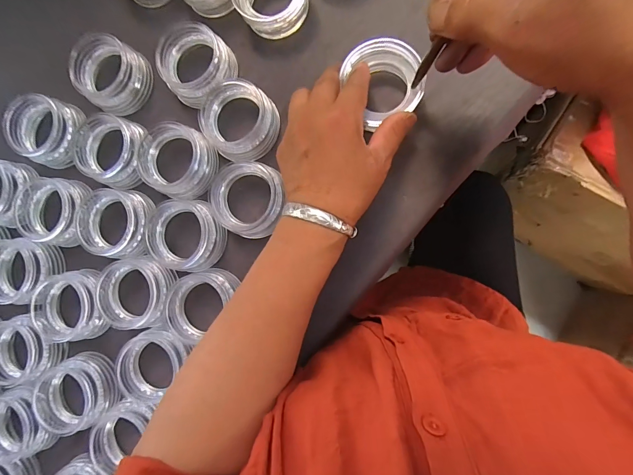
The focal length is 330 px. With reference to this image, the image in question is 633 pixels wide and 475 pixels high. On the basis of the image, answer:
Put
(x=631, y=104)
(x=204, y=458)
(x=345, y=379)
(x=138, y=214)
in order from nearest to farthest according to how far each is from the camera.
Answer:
(x=631, y=104) < (x=204, y=458) < (x=345, y=379) < (x=138, y=214)

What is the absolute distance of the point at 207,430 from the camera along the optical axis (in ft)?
0.638

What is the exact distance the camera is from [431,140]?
283mm

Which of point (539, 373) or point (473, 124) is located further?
point (473, 124)

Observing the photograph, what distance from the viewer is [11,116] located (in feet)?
1.085

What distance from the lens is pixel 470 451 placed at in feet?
0.543

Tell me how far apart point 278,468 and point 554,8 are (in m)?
0.248

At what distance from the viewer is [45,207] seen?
0.343 metres

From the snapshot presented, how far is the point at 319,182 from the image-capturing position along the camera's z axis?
0.756 ft

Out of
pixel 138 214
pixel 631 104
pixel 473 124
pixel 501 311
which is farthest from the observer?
pixel 501 311

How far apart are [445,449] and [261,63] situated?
1.098 ft

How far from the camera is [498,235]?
504 millimetres

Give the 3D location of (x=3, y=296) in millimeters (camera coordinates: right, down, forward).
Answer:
(-303, 57, 320)

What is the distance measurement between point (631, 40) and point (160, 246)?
0.332 m

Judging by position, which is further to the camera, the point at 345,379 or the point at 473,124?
the point at 473,124

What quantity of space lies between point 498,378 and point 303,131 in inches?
7.95

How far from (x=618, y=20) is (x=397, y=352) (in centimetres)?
20.8

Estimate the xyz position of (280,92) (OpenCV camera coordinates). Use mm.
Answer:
(-33, -136, 311)

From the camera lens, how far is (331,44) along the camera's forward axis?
0.308 metres

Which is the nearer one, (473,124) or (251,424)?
(251,424)

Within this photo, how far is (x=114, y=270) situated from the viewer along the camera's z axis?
31.1cm

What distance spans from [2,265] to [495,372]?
452mm

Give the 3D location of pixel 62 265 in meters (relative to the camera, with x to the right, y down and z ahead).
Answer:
(-0.262, 0.029, 0.341)
